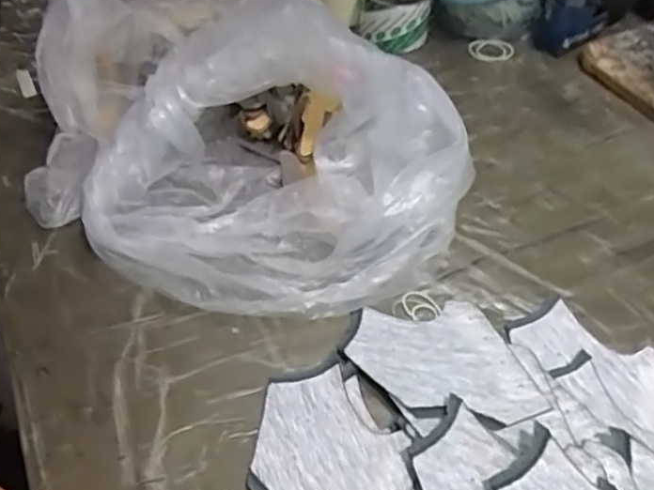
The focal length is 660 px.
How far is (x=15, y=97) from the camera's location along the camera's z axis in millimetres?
662

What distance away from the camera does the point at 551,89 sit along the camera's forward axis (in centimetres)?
72.6

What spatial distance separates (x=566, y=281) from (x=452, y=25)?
41.8 cm

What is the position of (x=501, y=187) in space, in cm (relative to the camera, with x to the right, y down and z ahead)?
(15.8, -5.3, 61.8)

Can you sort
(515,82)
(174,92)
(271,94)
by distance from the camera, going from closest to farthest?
1. (174,92)
2. (271,94)
3. (515,82)

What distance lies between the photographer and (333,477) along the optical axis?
0.42 metres

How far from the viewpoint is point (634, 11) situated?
80.3 cm

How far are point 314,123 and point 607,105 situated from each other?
317mm

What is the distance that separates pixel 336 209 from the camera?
0.53 metres

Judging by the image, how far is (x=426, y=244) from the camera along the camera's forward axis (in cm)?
53.3

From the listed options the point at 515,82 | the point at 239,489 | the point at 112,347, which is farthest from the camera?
the point at 515,82

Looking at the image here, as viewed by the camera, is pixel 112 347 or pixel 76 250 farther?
pixel 76 250

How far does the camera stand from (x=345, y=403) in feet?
1.49

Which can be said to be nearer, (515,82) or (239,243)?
(239,243)

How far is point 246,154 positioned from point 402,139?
6.76 inches

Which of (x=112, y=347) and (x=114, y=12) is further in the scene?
(x=114, y=12)

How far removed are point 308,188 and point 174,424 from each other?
22.3 cm

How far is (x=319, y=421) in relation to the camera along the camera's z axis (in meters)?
0.45

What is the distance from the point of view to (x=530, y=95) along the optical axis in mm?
719

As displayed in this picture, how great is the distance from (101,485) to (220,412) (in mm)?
88

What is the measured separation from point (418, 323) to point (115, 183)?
0.887ft

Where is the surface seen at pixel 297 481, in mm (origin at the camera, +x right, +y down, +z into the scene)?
(-19, 147, 415)

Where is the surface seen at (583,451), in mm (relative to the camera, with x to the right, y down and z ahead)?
(155, 125, 423)
